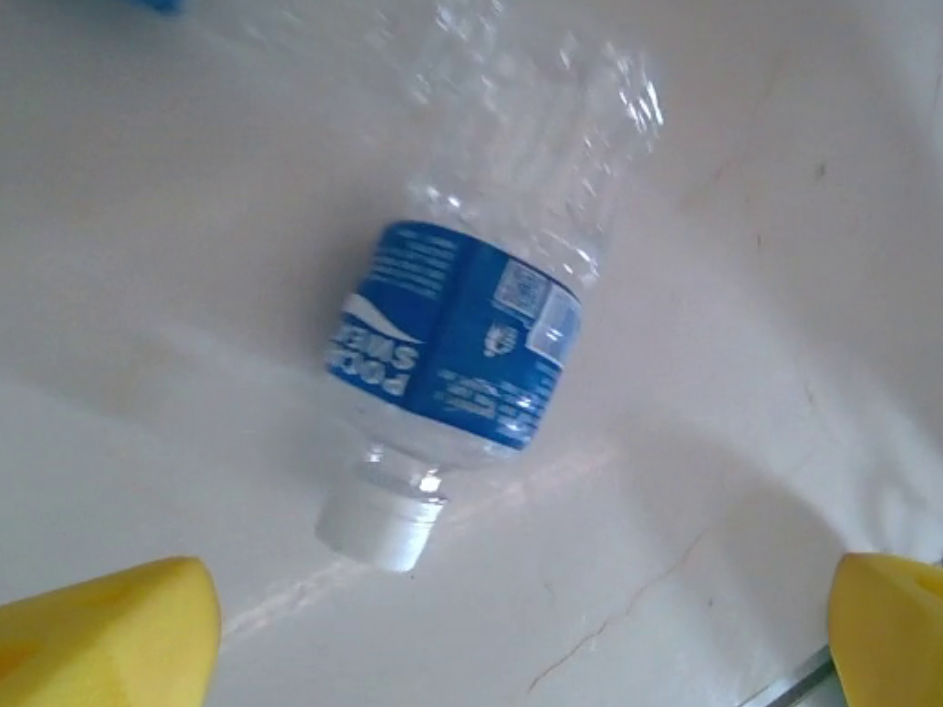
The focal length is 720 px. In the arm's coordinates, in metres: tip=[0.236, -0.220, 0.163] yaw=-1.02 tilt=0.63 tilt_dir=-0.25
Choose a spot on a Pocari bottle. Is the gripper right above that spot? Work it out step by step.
Pocari bottle: pixel (449, 346)
Spot straight below the gripper: (309, 437)
Gap right in the image ≈ 0.021 m
Gap up in the image ≈ 0.029 m
Image right, in the arm's axes = (cos(yaw), sin(yaw)) = (cos(-1.02), sin(-1.02)) = (0.523, -0.852)
Image up, in the arm's axes = (-sin(yaw), cos(yaw)) = (0.852, 0.523)
Move = gap right · image right + gap up · image up = 0.021 · (0.523, -0.852) + 0.029 · (0.852, 0.523) = (0.036, -0.003) m
Goal = tip + move = (0.236, -0.220) + (0.036, -0.003) = (0.272, -0.223) m
Distance to move = √(0.036² + (-0.003)²) = 0.036 m
Lined up (within 0.02 m)? 0.036 ≥ 0.02, so no
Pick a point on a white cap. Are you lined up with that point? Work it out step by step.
White cap: pixel (377, 520)
Spot straight below the gripper: (309, 437)
Gap right in the image ≈ 0.008 m
Gap up in the image ≈ -0.016 m
Image right, in the arm's axes = (cos(yaw), sin(yaw)) = (cos(-1.02), sin(-1.02)) = (0.523, -0.852)
Image up, in the arm's axes = (-sin(yaw), cos(yaw)) = (0.852, 0.523)
Move = gap right · image right + gap up · image up = 0.008 · (0.523, -0.852) + (-0.016) · (0.852, 0.523) = (-0.009, -0.015) m
Goal = tip + move = (0.236, -0.220) + (-0.009, -0.015) = (0.227, -0.235) m
Distance to move = √((-0.009)² + (-0.015)²) = 0.017 m
Lined up (within 0.02 m)? 0.017 < 0.02, so yes
